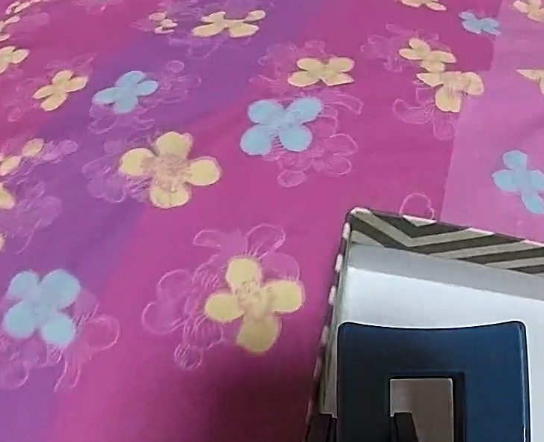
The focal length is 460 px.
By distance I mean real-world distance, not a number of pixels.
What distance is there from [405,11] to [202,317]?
27.5 centimetres

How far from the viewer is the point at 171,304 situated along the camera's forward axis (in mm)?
177

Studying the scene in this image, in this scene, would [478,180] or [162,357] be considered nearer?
[162,357]

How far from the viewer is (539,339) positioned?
0.16 m

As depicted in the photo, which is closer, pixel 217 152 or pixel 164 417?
pixel 164 417

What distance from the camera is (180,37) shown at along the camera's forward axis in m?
0.29

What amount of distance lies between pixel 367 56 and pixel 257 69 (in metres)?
0.07

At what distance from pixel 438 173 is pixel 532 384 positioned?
11.0 cm

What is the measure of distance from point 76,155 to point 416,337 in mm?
195

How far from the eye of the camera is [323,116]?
232mm

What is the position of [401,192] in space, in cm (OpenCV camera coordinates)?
(5.9, -1.4, 20.8)

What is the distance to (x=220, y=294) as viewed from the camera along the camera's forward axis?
180 millimetres

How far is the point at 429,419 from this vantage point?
0.463 feet

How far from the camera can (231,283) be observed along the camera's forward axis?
0.598ft

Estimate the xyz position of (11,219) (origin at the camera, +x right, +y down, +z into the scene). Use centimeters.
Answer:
(-13.2, -0.7, 20.6)

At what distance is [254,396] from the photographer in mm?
156

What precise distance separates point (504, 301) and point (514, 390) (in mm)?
87

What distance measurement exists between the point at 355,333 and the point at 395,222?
0.06 metres

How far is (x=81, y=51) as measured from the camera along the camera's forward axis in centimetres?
29.1

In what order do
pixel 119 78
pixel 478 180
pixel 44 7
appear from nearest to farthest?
pixel 478 180 < pixel 119 78 < pixel 44 7

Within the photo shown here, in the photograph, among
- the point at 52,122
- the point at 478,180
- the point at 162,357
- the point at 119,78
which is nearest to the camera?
the point at 162,357

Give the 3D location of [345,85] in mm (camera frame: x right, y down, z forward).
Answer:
(38, -76, 248)
